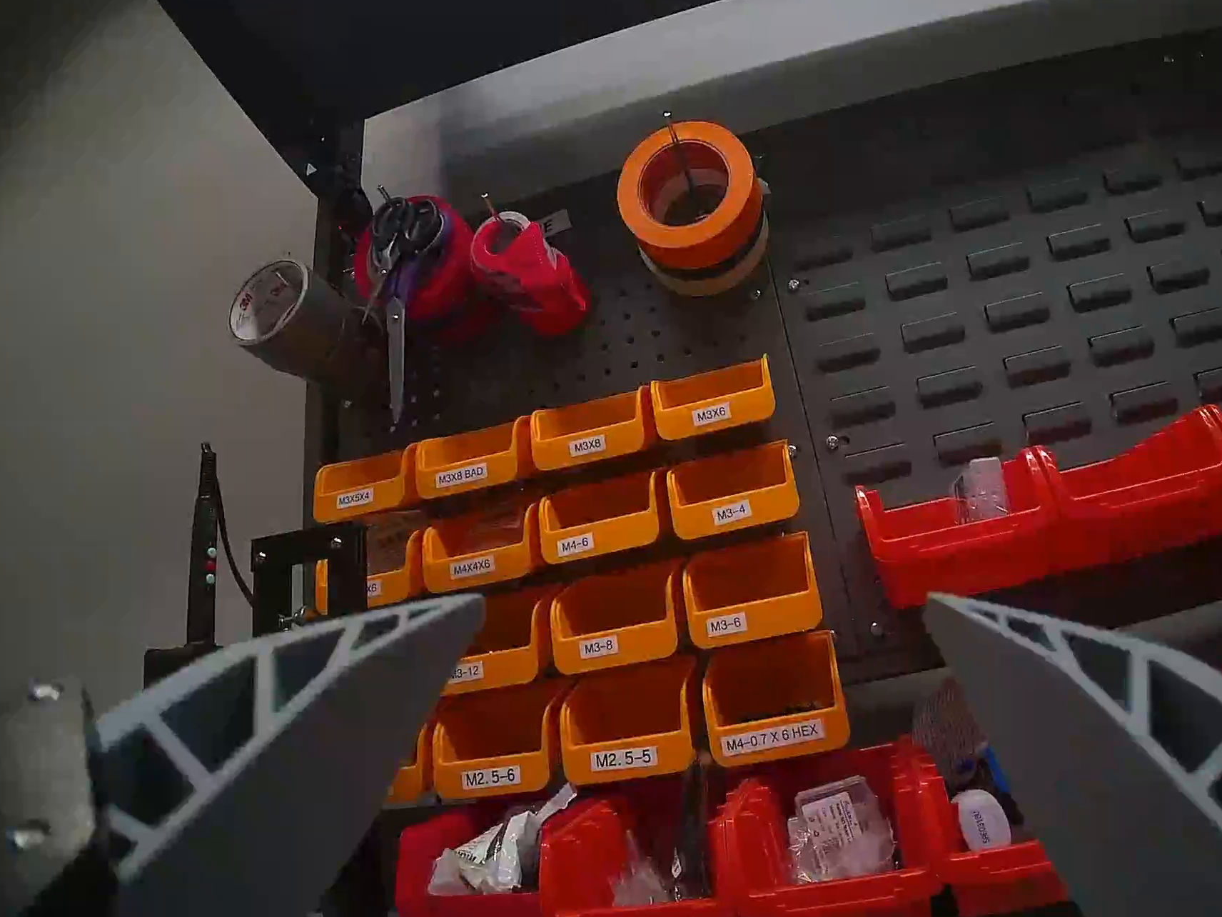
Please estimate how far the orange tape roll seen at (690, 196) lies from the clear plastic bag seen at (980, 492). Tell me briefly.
I get 350 millimeters.
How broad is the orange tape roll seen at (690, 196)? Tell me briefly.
About 106 millimeters.
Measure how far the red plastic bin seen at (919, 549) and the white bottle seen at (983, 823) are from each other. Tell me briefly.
Close to 141 millimeters.
